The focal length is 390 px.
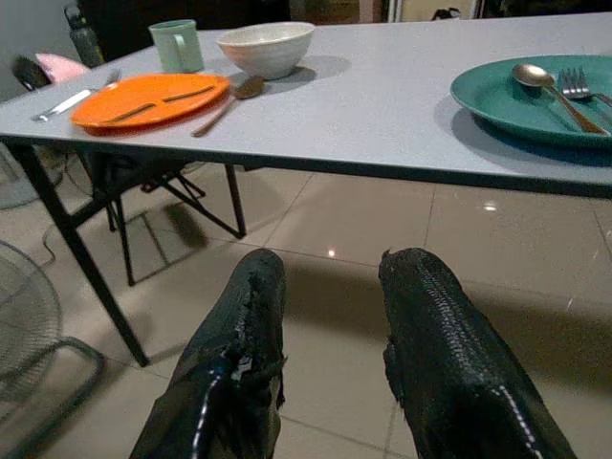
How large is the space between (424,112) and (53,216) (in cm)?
72.5

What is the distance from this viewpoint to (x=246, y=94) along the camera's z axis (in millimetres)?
555

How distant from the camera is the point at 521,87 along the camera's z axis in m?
0.438

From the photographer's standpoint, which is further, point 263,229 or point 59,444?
point 263,229

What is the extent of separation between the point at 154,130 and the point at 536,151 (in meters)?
0.428

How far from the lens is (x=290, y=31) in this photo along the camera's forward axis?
0.654 m

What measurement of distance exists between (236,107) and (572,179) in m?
0.399

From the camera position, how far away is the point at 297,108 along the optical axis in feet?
1.646

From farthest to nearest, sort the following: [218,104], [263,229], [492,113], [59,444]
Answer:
[263,229]
[59,444]
[218,104]
[492,113]

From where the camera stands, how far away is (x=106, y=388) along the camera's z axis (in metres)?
0.966

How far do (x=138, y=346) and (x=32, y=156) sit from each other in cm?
51.9

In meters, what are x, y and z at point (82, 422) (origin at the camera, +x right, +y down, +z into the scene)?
(-0.523, 0.462, 0.906)

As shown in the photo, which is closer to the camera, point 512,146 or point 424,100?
point 512,146

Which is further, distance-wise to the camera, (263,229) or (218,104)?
(263,229)

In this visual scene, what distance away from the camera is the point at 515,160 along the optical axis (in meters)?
0.335

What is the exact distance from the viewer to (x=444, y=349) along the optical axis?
63 mm

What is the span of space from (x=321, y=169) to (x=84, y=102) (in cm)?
41.5

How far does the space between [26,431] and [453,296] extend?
116.9cm

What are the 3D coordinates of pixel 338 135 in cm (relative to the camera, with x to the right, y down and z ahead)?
(3.7, -9.9, 42.3)

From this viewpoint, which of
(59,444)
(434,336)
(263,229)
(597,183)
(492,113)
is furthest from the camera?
(263,229)

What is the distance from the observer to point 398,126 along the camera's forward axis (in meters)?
0.421

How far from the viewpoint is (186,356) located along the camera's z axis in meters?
0.065

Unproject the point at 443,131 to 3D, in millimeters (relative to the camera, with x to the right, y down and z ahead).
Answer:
(142, -97, 398)
